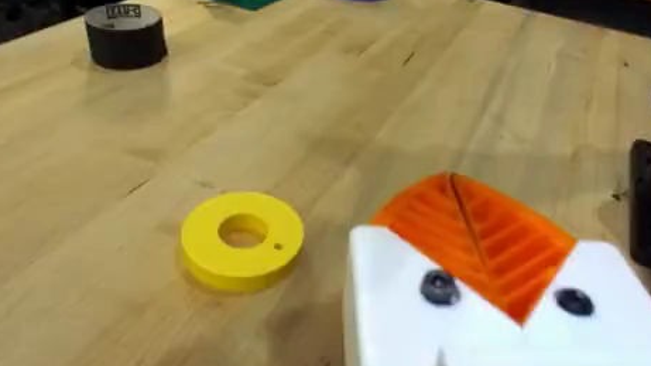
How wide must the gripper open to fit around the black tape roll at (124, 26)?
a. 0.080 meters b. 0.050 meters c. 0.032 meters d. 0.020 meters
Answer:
a.
